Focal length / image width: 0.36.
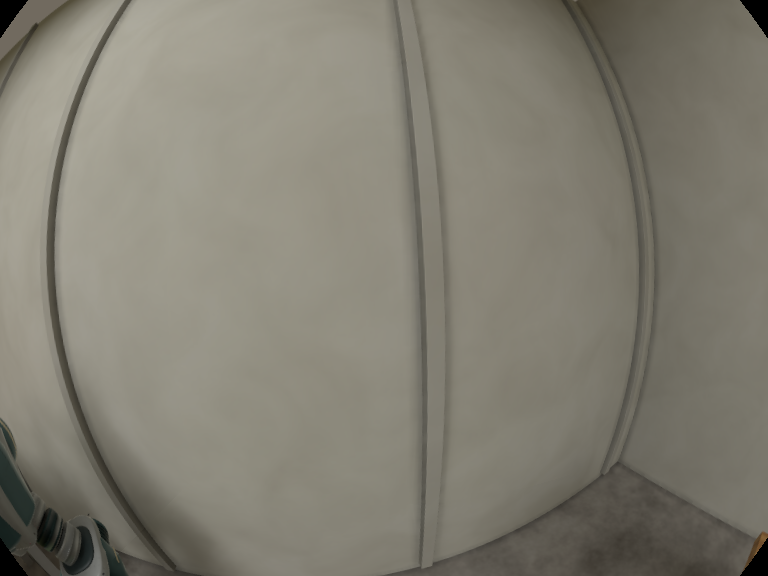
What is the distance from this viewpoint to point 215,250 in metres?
0.559

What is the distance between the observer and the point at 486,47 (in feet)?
2.240

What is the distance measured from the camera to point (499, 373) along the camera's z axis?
2.485ft

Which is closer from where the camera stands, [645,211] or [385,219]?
[385,219]

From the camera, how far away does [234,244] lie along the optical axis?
0.570 m

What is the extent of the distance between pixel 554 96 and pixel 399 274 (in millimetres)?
976

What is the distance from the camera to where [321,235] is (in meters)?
0.615

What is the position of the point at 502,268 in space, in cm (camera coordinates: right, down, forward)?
(33.6, -5.5, 73.2)

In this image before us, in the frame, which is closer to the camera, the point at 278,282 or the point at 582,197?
the point at 278,282

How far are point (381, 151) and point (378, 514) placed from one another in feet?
3.617

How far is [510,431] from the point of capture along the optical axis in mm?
795

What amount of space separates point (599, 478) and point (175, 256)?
2281 millimetres

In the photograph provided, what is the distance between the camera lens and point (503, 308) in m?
0.742

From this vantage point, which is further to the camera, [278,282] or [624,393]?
[624,393]

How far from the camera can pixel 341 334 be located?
64.2 cm

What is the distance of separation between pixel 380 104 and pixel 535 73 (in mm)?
714

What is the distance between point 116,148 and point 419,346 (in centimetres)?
104.9

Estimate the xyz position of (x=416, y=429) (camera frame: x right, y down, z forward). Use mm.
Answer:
(92, 400, 707)

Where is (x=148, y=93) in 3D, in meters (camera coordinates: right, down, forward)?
(-0.699, -0.577, 0.453)

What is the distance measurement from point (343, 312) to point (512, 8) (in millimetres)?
1533

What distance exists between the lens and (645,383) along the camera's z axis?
1.029m
